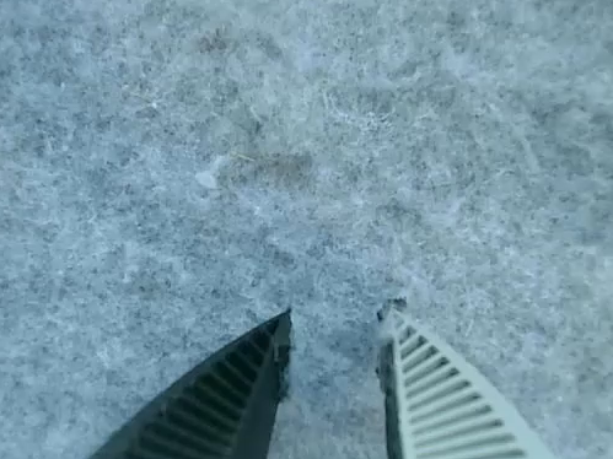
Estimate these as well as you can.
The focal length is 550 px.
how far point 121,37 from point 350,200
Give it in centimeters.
7.0
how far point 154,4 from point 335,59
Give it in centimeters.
4.7
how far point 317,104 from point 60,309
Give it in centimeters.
8.1
